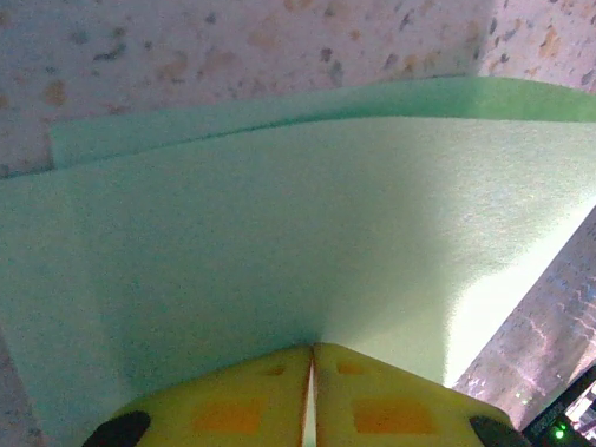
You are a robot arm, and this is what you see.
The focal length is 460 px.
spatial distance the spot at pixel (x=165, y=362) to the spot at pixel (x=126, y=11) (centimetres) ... 4.8
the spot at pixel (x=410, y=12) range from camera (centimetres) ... 5.9
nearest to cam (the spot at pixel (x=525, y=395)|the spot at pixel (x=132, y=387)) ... spot at pixel (x=132, y=387)
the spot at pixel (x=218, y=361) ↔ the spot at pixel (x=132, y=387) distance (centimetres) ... 1.4
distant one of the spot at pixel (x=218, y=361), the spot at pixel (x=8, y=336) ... spot at pixel (x=218, y=361)
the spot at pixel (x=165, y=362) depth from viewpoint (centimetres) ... 6.8
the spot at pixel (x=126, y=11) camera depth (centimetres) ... 3.9
